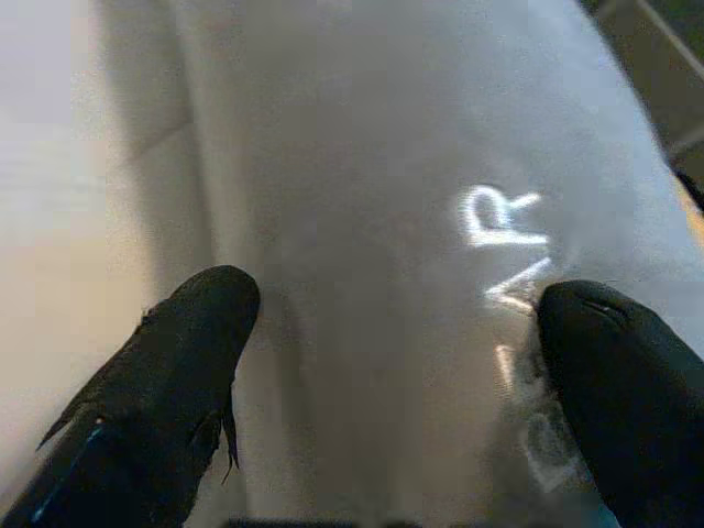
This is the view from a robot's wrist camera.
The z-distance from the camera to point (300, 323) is 0.101 m.
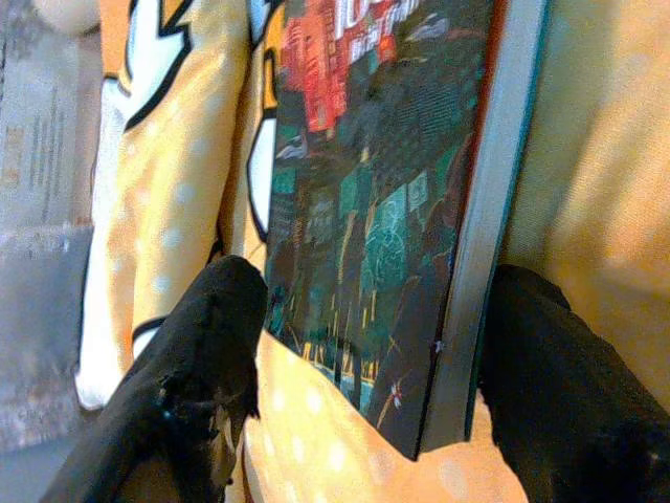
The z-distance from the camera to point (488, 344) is 0.083 m.
